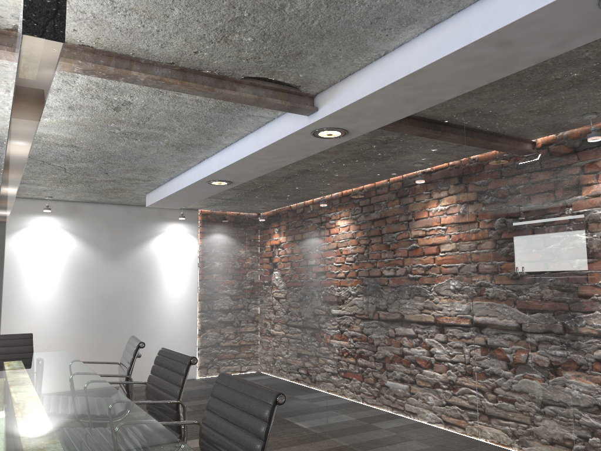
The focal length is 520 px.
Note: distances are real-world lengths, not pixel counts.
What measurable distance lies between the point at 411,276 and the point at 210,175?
1.72 m

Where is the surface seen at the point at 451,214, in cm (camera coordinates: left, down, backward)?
(-89, -6, -307)

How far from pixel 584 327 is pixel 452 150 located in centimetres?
122

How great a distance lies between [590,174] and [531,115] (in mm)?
446

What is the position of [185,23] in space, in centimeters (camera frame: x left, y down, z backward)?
(43, -76, -196)

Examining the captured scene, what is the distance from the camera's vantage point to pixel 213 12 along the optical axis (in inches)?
74.2

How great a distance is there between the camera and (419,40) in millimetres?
2069

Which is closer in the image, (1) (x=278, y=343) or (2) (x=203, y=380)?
(1) (x=278, y=343)

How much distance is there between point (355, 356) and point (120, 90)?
2390 millimetres

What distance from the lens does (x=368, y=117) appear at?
2660 millimetres

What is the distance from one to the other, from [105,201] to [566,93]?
16.6 ft

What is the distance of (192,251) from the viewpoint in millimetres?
6709

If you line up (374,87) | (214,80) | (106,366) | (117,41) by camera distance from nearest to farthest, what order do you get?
(117,41) < (374,87) < (214,80) < (106,366)

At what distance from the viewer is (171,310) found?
649 centimetres

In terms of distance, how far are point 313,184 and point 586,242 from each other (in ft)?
7.87

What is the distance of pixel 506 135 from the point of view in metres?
2.76

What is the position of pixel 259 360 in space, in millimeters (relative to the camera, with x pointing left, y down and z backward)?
(399, 1323, -5089)

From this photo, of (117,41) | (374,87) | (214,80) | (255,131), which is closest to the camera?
(117,41)

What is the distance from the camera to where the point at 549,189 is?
2532 mm

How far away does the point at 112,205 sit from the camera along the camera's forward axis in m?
6.25

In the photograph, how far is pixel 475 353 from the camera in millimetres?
2866

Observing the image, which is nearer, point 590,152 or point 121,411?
point 121,411

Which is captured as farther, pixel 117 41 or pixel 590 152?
pixel 590 152
